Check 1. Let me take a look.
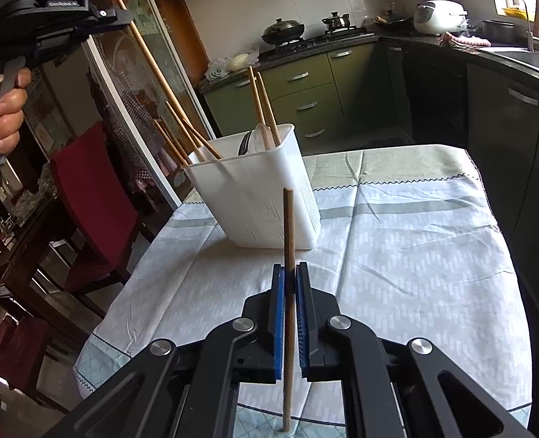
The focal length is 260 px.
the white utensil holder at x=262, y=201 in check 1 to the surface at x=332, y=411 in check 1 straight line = 237 millimetres
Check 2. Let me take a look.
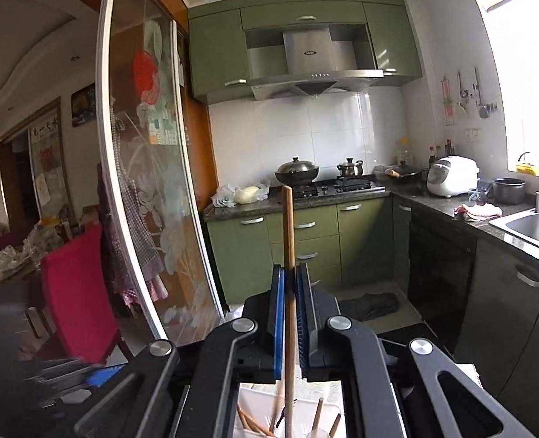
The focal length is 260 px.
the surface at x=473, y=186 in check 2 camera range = 1146 millimetres
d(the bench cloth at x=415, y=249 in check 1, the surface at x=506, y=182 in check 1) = 794 millimetres
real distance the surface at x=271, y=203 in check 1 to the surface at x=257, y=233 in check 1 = 71 millimetres
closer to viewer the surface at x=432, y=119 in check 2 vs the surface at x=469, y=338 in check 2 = the surface at x=469, y=338 in check 2
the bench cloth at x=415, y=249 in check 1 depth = 280 millimetres
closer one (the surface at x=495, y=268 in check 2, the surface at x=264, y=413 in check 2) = the surface at x=264, y=413 in check 2
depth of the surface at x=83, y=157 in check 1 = 892 millimetres
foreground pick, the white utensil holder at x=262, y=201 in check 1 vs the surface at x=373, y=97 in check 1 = the white utensil holder at x=262, y=201 in check 1
